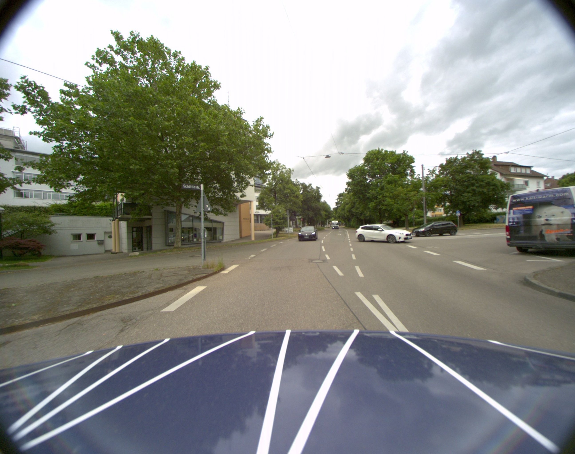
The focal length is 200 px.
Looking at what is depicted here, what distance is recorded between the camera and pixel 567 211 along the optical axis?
6911 mm

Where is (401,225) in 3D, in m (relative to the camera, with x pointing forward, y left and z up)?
(60.15, -33.70, 1.10)

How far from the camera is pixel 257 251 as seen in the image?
13.9 meters

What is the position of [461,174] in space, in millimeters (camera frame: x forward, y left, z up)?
(32368, -27666, 8775)

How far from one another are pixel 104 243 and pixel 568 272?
31927 millimetres

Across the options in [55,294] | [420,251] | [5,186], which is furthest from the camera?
[420,251]

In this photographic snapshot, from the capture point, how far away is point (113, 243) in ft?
61.2

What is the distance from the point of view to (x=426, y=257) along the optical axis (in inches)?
405

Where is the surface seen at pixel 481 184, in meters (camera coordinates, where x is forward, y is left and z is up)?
(27.83, -26.60, 6.13)

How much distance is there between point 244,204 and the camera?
32.3 m

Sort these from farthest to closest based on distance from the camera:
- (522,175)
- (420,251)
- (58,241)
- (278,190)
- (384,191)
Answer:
(522,175), (384,191), (278,190), (58,241), (420,251)

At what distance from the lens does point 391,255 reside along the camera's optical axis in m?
11.3

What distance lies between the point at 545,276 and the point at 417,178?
90.8 ft

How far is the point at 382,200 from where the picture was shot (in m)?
32.3

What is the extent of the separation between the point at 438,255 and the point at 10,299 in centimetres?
1591

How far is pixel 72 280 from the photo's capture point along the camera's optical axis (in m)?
7.16

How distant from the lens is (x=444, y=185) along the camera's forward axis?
1211 inches

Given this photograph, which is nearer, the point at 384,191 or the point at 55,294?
the point at 55,294

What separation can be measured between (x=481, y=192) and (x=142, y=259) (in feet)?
129

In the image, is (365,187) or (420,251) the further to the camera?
(365,187)

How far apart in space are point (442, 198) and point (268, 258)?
120ft

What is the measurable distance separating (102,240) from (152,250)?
807cm

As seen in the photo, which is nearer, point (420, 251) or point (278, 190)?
point (420, 251)
